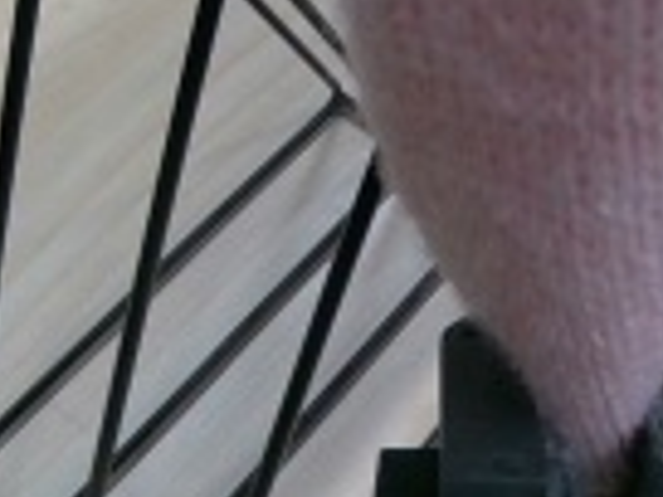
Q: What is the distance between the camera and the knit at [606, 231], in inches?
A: I'd say 3.0 inches.
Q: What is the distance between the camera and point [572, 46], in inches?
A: I'd say 2.6 inches.
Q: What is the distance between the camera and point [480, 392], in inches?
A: I'd say 3.6 inches.
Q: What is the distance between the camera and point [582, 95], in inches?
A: I'd say 2.7 inches.
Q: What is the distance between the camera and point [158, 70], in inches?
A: I'd say 14.4 inches.
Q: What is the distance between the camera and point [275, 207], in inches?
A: I'd say 13.2 inches.
